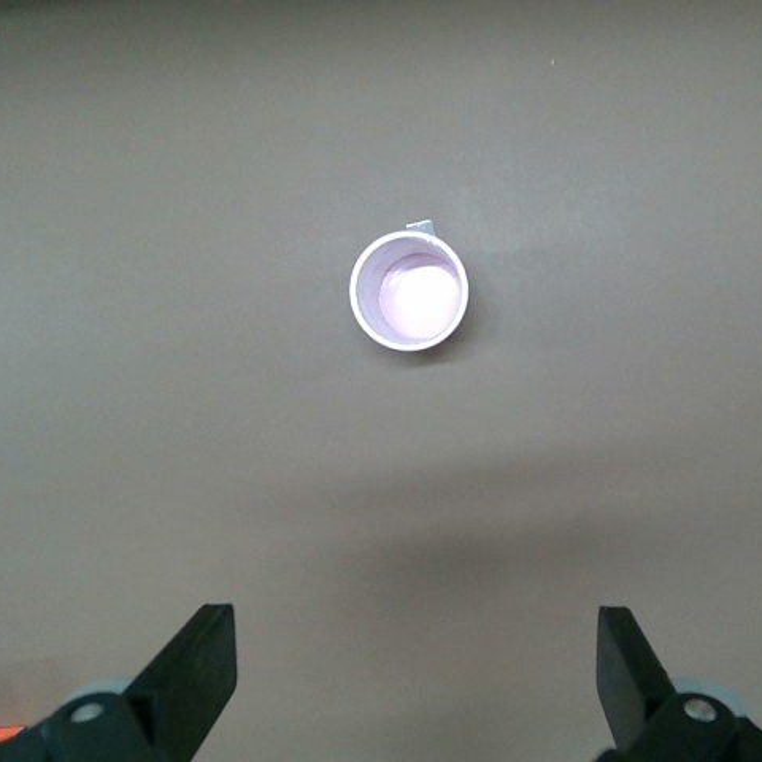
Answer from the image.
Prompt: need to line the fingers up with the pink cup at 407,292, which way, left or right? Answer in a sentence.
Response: In this image, the pink cup at 407,292 sits on the gripper's left.

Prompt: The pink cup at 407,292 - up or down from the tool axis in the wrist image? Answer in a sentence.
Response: In the camera picture, the jaws need to travel toward the pink cup at 407,292 by going up.

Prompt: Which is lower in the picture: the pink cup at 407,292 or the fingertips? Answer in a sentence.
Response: The fingertips are lower in the picture.

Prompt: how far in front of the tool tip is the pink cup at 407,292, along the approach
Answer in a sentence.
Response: The axial distance from the jaws to the pink cup at 407,292 is 39.5 cm.

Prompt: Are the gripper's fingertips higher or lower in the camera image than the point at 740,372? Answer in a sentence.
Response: The gripper's fingertips are lower in the camera image.

